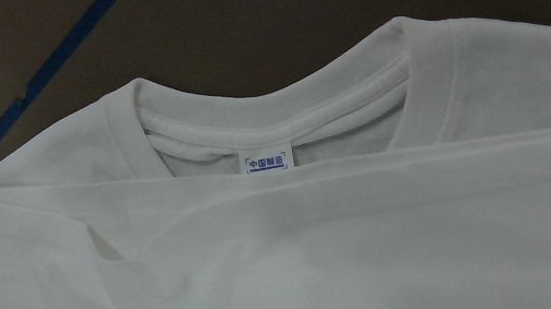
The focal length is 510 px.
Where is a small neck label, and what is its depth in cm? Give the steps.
Pixel: (272, 158)
Edges: (240, 164), (292, 155)
Size in pixels = √((292 - 240)² + (164 - 155)²) = 53 px
Actual size ≈ 2.9 cm
Depth = focal length · actual size / size in pixels = 510 · 2.9 / 53 = 27.9 cm
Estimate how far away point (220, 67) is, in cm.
27.5
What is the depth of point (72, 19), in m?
0.30
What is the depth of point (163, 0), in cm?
27.9
